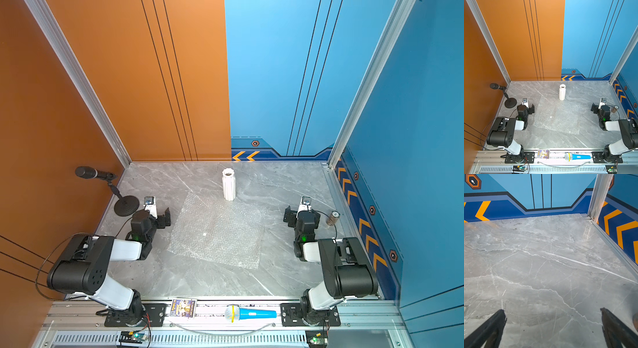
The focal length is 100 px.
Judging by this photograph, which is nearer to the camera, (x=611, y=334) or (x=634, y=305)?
(x=611, y=334)

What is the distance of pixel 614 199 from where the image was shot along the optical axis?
350mm

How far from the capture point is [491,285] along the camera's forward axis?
199 mm

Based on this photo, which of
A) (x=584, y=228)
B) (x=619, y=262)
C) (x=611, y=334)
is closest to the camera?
(x=611, y=334)

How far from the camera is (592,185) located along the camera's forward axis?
38.6 centimetres

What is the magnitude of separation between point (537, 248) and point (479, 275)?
5.59 inches

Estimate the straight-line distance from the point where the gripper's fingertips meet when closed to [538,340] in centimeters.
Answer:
7.7

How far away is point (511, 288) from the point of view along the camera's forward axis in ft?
0.639

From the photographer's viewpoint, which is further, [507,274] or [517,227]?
[517,227]

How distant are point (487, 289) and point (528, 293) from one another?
81 millimetres

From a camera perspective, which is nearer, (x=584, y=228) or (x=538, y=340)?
(x=538, y=340)

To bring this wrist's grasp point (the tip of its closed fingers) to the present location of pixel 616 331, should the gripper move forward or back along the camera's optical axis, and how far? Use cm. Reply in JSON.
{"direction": "back", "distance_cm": 2.3}

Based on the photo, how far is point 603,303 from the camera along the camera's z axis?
17.6 centimetres

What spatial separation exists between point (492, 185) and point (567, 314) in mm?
430

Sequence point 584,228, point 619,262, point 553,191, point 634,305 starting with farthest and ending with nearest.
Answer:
point 553,191 > point 584,228 > point 619,262 > point 634,305

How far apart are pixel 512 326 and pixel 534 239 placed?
21.0cm

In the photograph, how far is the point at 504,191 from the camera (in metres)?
0.350

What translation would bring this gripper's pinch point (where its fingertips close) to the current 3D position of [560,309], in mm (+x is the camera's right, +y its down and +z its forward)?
(14, 29, 74)

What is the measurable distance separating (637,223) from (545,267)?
0.988 ft

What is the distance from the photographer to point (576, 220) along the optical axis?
37.7cm

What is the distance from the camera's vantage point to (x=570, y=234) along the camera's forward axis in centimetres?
31.3

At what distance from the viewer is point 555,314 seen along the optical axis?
164mm

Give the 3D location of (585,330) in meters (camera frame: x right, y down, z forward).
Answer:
(0.052, 0.099, 0.150)

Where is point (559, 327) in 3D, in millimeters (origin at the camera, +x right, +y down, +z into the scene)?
(13, 96, 152)

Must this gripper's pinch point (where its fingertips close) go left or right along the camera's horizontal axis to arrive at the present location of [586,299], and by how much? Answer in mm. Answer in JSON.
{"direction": "right", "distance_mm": 62}

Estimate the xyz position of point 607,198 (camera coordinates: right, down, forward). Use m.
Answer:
(0.224, -0.233, 0.381)

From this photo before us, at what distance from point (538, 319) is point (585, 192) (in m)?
0.459
